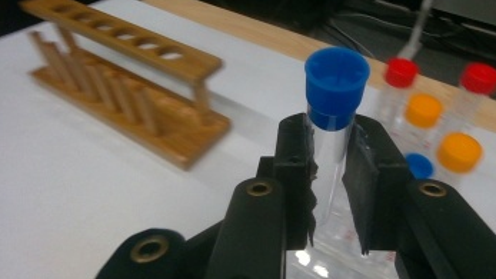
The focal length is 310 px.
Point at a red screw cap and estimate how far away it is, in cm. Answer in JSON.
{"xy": [480, 77], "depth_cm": 19.9}
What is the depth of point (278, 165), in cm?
7.6
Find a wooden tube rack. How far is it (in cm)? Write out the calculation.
Position in the image: (169, 122)
Edge pixels: (22, 6), (228, 130)
Apparent size = sqrt((228 - 22)**2 + (130 - 6)**2) = 240 px
Actual size ~ 25.7 cm
Depth = focal length * actual size / apparent size = 310 * 25.7 / 240 = 33.2 cm
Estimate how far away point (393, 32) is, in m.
1.85
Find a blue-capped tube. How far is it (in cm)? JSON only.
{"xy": [336, 65], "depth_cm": 6.7}
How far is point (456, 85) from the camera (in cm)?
148.7
